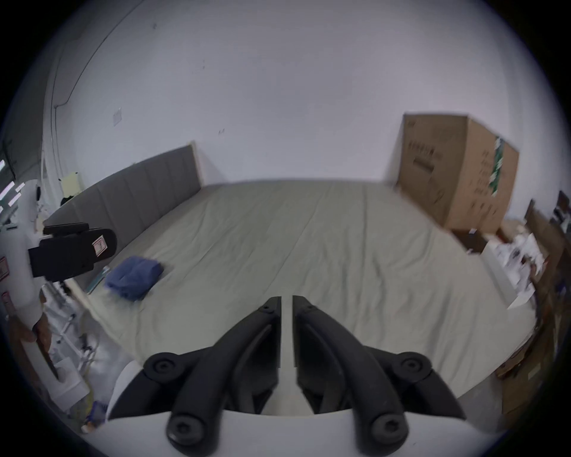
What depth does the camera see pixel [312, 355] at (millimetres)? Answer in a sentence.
Its depth is about 67 mm.

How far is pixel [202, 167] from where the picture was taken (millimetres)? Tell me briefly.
Looks like 1209 mm.

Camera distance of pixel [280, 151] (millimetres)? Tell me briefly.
Maybe 1065 mm.

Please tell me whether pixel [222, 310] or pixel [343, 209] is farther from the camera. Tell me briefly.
Probably pixel [343, 209].

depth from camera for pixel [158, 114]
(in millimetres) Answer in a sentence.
It's 963 mm away.

